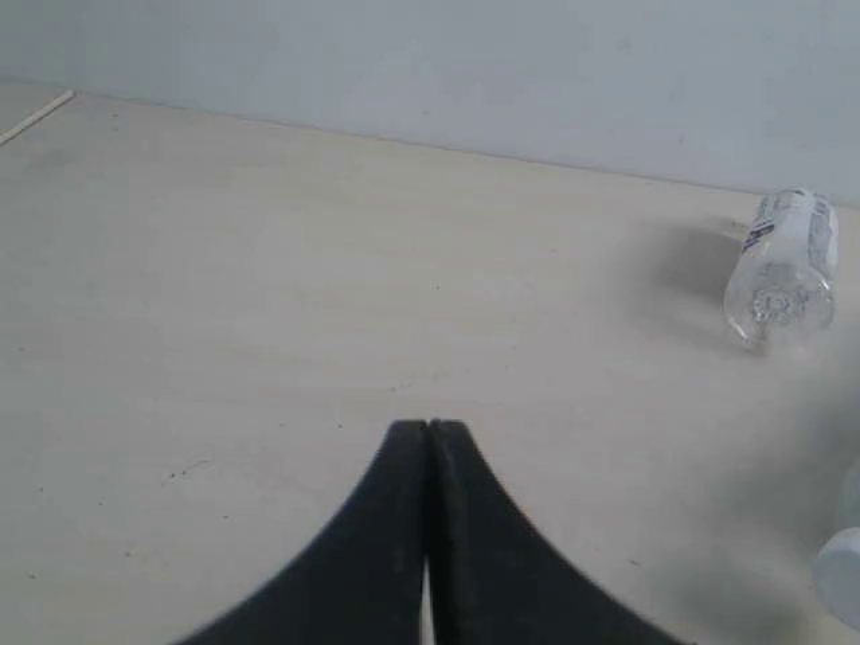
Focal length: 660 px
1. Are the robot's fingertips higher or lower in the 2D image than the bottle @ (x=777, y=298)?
lower
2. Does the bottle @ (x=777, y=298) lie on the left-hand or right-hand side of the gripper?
right
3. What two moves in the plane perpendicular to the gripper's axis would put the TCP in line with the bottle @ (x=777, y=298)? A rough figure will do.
right: 9in; down: 3in
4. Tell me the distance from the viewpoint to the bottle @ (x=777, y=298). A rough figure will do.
approximately 17in
